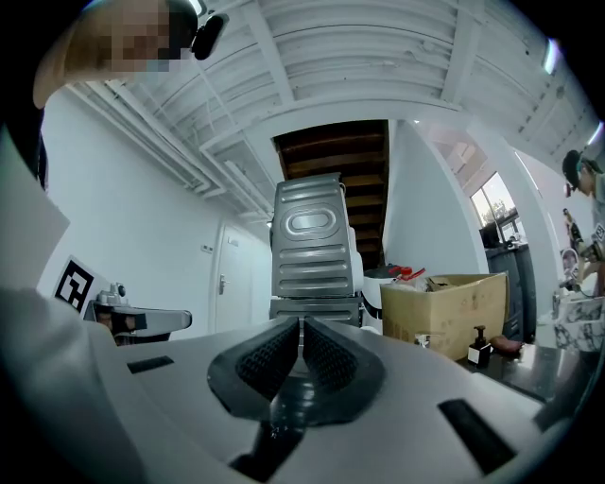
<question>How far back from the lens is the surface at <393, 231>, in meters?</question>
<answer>1.81</answer>
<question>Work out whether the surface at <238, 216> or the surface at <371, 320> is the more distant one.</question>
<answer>surface at <238, 216></answer>
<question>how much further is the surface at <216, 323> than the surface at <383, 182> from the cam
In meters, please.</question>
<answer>0.28</answer>
